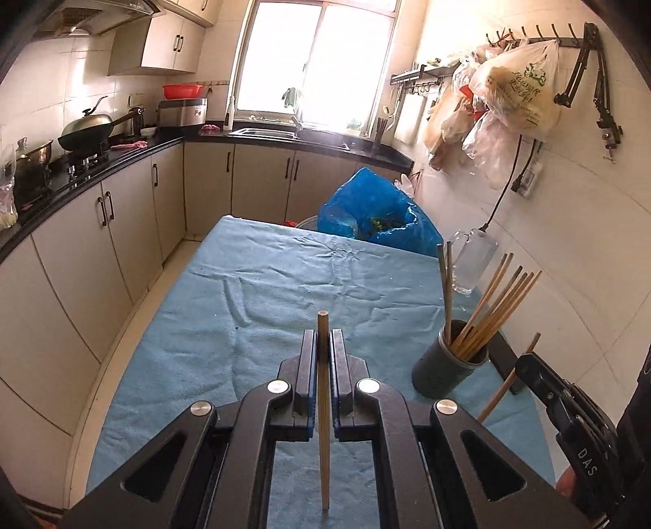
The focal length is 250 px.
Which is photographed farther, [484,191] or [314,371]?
[484,191]

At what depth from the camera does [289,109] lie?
148.9 centimetres

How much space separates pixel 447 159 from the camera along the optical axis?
96.7 centimetres

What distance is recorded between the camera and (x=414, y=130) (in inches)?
52.23

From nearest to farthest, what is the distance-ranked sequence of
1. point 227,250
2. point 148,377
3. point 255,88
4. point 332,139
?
point 148,377 < point 227,250 < point 332,139 < point 255,88

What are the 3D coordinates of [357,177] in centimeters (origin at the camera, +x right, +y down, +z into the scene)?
(11.6, -31.9, 79.9)

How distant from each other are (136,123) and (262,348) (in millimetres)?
1748

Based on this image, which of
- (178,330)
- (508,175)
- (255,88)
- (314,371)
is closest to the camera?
(314,371)

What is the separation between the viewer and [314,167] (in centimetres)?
140.2

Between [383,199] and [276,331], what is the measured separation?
67.3 centimetres

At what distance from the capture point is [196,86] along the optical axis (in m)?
1.28

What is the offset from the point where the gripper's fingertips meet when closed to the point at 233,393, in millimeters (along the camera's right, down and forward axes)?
(-111, 116, 141)

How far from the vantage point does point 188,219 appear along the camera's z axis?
1587mm

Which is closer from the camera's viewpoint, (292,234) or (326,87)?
(292,234)

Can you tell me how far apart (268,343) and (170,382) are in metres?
0.15

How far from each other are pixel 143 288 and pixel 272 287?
3.803ft

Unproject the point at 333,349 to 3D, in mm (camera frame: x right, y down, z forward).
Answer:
(5, 34, 105)

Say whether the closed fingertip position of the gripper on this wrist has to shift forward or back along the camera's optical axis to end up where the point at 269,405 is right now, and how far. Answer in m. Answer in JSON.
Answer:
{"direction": "back", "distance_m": 0.060}

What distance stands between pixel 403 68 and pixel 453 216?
1.44 m

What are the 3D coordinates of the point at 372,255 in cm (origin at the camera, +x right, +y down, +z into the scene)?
(12.1, -4.0, 60.3)

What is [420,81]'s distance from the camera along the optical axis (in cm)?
119.0

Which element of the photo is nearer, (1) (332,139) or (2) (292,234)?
(2) (292,234)

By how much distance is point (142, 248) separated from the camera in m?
1.08

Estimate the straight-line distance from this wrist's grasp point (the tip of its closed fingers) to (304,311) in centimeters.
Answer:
28.5

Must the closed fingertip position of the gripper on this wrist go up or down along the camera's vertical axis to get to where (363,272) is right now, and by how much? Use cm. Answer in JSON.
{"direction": "up", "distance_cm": 3.4}

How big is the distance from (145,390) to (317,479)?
23.3 centimetres

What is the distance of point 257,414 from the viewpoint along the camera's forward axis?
0.215 ft
